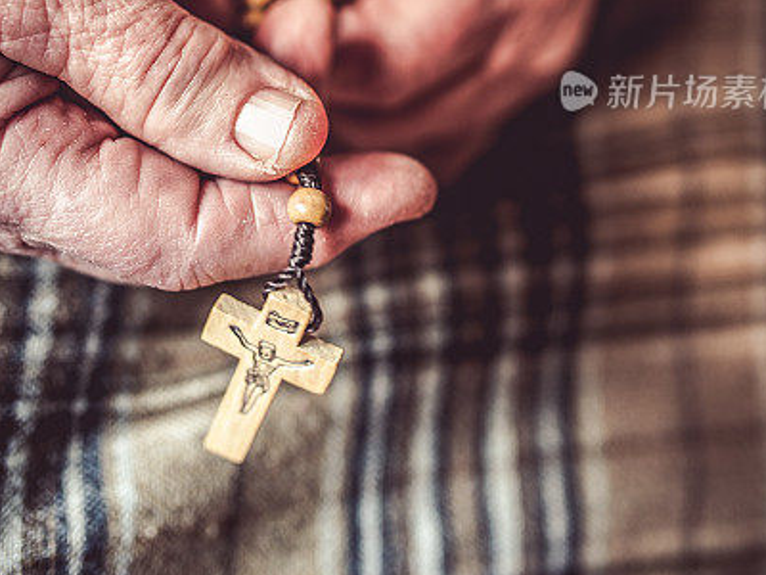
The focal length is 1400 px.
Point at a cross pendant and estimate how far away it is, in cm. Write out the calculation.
Location: (263, 363)
Edge pixels: (223, 457), (295, 288)
Span in pixels = √((295 - 223)² + (457 - 288)²) = 184 px
Physical span ≈ 3.7 cm
Distance = focal length × physical span / span in pixels = 1400 × 3.7 / 184 = 28.2 cm
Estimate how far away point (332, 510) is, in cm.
34.8
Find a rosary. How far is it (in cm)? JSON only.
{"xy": [290, 290], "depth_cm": 28.3}
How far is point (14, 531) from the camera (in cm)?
31.3
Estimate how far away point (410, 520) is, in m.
0.354
